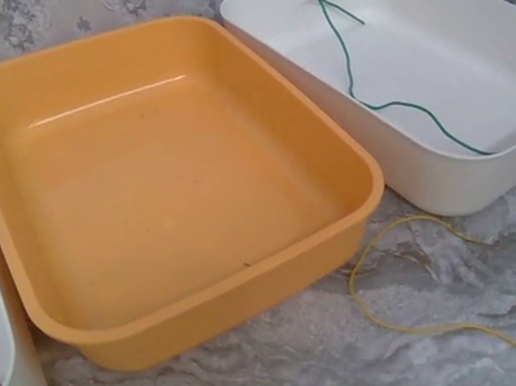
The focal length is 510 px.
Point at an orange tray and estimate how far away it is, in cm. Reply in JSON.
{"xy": [168, 190], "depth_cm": 44.5}
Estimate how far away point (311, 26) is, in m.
0.618
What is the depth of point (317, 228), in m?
0.418
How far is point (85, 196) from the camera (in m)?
0.439
